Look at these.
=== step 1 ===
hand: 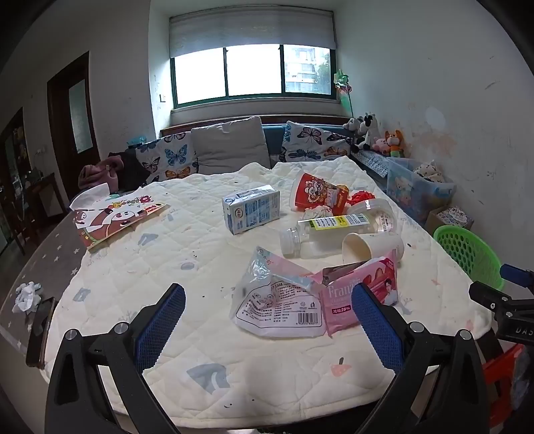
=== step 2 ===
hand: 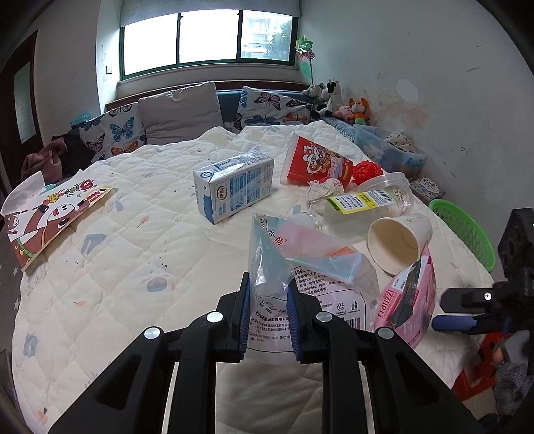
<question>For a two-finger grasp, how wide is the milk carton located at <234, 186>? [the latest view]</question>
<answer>My estimate is 7.3 centimetres.</answer>
